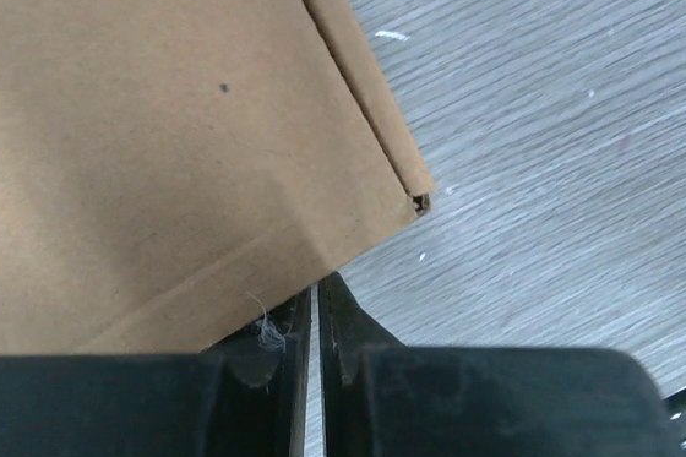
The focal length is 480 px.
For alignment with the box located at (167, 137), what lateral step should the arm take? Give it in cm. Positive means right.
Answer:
-2.9
